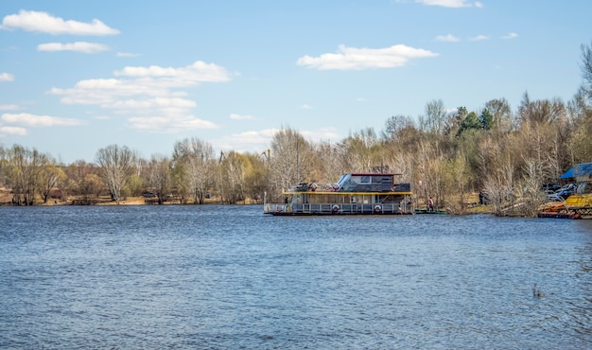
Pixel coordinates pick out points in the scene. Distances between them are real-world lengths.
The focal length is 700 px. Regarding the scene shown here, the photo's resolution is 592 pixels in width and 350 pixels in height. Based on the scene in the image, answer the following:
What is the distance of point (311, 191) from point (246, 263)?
4134 cm

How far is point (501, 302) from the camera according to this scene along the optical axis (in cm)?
2625

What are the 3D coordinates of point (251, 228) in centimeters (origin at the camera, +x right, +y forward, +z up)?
(-404, 6275, -480)

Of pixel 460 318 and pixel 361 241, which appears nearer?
pixel 460 318

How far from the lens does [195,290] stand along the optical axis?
96.3ft

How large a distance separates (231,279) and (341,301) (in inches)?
284

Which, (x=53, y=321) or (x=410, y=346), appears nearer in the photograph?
(x=410, y=346)

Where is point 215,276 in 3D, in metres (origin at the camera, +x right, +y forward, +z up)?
(-3.84, 33.16, -4.83)

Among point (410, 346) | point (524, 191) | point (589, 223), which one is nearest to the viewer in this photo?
point (410, 346)

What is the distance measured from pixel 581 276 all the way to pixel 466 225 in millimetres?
32140

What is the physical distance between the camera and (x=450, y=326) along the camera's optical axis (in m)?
22.6

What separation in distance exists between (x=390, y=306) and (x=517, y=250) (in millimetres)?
19673

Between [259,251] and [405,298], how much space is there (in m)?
17.8

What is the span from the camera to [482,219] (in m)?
70.5

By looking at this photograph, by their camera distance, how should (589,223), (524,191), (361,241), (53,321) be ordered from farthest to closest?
1. (524,191)
2. (589,223)
3. (361,241)
4. (53,321)

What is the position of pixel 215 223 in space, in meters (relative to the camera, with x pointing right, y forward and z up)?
(-8.20, 70.81, -4.94)

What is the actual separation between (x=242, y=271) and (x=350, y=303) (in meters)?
9.76

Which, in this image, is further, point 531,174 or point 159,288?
point 531,174

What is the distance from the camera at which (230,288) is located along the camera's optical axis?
29.6 meters

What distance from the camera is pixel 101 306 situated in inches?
1035

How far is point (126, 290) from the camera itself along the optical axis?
29.5 m

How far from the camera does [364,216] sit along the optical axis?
7806 centimetres

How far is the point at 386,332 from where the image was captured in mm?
21828
